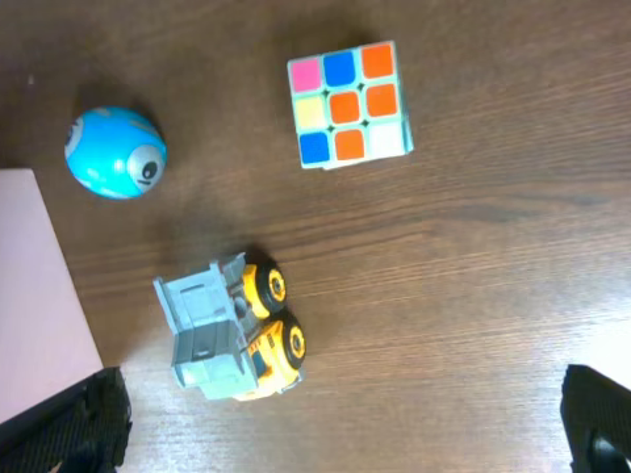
Operator: Not the length, the width: how wide is the colour cube at (347, 104)?
Robot: Around 5.5 cm.
